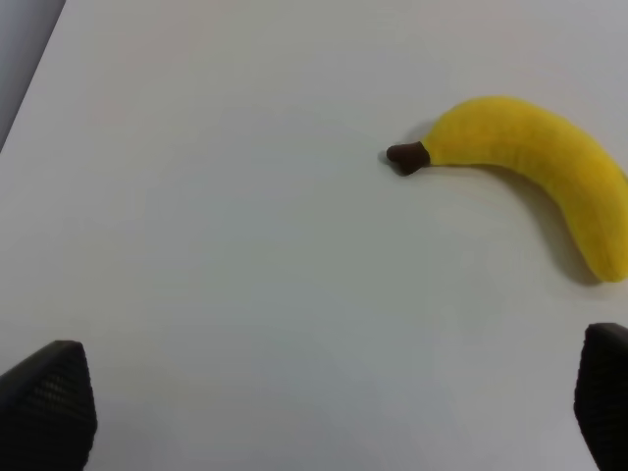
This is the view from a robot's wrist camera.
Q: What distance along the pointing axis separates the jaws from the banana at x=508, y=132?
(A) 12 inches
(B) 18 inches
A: (A)
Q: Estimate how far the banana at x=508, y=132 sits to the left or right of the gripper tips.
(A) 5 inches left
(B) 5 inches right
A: (B)
